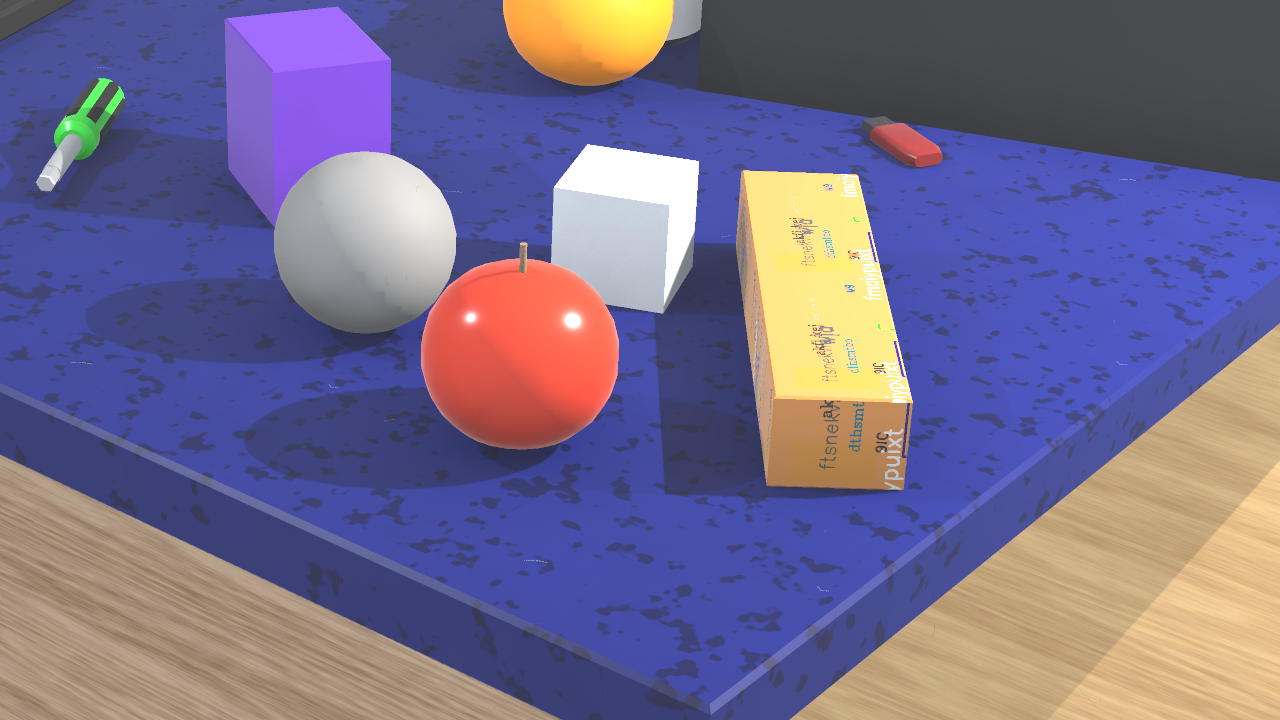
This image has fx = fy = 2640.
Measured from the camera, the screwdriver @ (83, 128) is 43 inches away.
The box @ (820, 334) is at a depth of 36 inches.
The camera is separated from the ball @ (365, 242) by 37 inches.
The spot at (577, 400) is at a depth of 35 inches.
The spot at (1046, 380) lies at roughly 38 inches from the camera.
